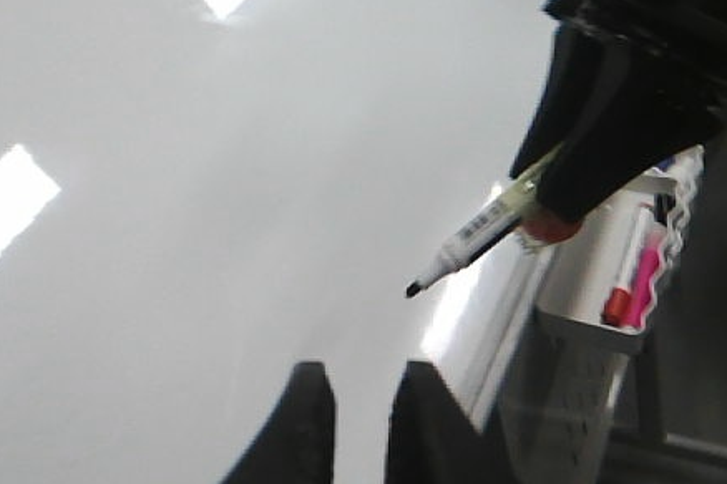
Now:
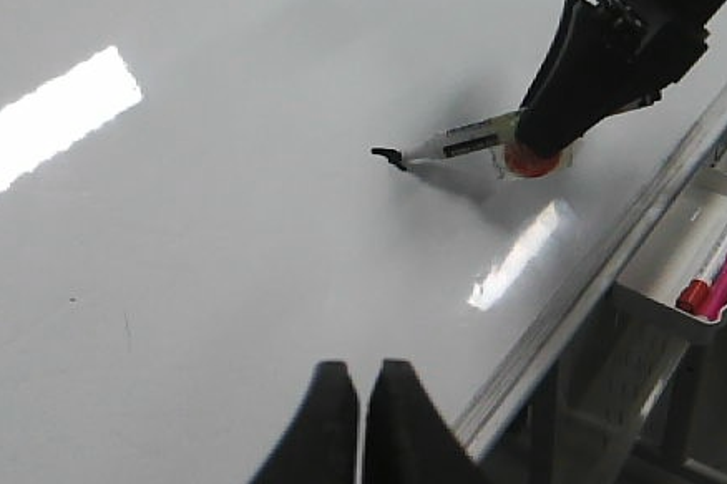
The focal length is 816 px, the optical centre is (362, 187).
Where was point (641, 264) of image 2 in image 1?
[560, 281]
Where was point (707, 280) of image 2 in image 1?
[626, 287]
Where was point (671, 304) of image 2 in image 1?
[596, 320]
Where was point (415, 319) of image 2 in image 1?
hidden
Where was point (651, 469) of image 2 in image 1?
[635, 452]
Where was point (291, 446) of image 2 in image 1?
on the gripper
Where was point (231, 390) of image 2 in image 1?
out of view
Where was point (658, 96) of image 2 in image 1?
moved
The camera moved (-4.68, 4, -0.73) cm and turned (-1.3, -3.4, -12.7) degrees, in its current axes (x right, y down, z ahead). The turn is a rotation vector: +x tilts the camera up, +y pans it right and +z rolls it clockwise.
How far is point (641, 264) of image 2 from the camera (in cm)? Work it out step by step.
Same point in image 1: (560, 281)
Lens distortion: small
Corrected for the turn = (560, 281) rotated by (1.3, 3.4, 12.7) degrees = (587, 311)
Parallax in x = 587 - 641 = -54 px
Pixels from centre = 587 - 362 = 225 px
Depth = (focal length · move right - pixels from centre · move ahead) / parallax = (816 · (-4.68) - 225 · (-0.73)) / (-54) = (-3818.88 - (-164.25)) / (-54) = -3654.63 / (-54) = 67.7 cm
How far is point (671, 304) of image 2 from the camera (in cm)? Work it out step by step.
Same point in image 1: (596, 320)
Lens distortion: small
Corrected for the turn = (596, 320) rotated by (1.3, 3.4, 12.7) degrees = (614, 358)
Parallax in x = 614 - 671 = -57 px
Pixels from centre = 614 - 362 = 252 px
Depth = (focal length · move right - pixels from centre · move ahead) / parallax = (816 · (-4.68) - 252 · (-0.73)) / (-57) = (-3818.88 - (-183.96)) / (-57) = -3634.92 / (-57) = 63.8 cm
